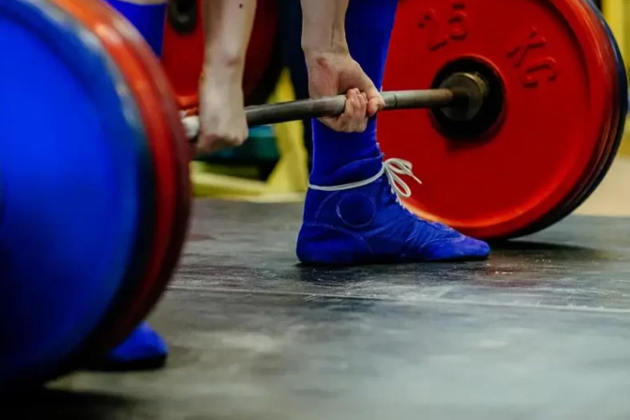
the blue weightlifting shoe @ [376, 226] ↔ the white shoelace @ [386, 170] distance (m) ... 0.09
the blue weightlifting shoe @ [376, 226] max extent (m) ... 0.26
